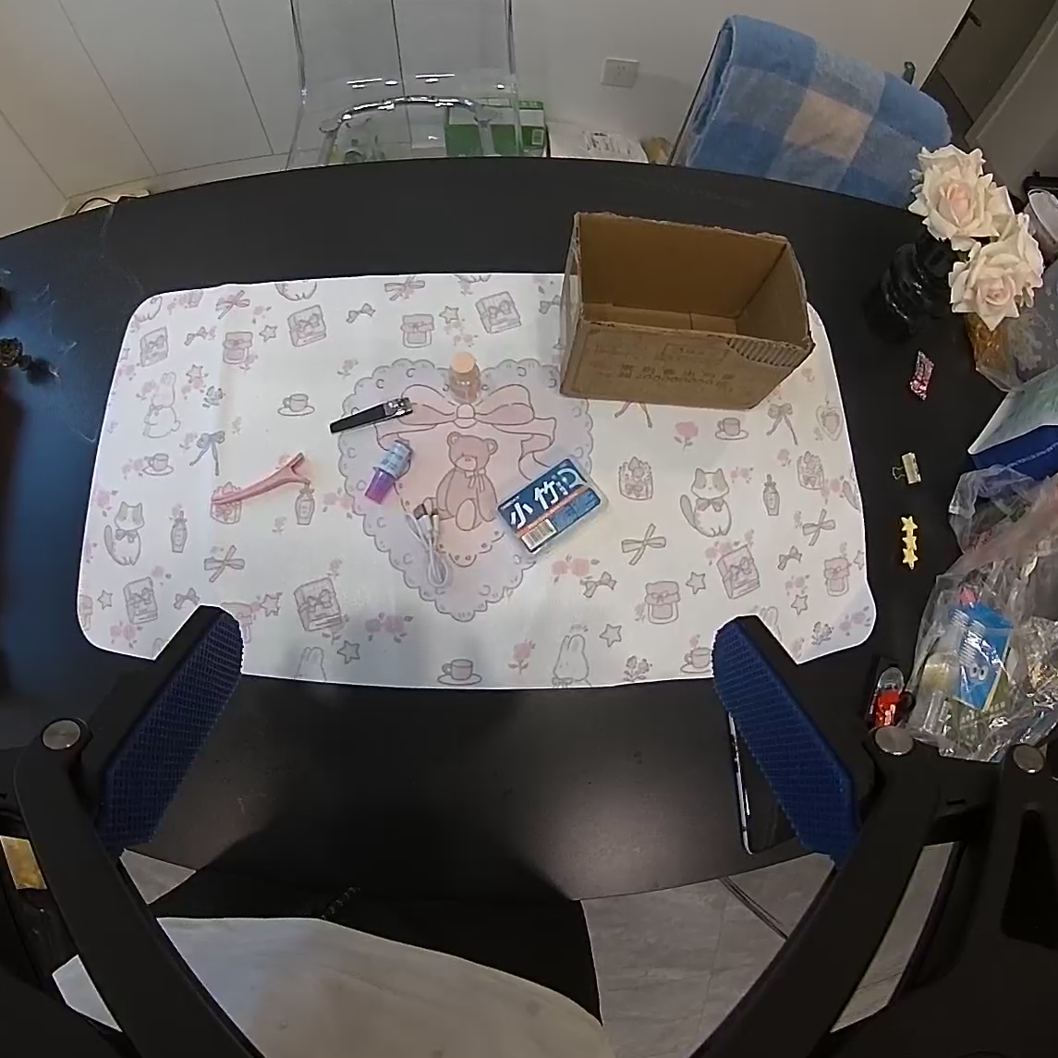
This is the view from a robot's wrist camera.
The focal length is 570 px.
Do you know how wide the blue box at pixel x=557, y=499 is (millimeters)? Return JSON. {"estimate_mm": 52}
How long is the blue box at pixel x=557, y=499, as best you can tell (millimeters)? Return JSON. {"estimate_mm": 79}
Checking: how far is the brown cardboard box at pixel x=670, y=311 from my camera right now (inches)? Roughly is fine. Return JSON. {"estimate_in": 20}
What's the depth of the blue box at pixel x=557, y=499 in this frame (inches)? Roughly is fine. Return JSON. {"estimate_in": 19}
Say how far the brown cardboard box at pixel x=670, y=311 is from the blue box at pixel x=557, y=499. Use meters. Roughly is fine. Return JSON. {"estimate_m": 0.22}
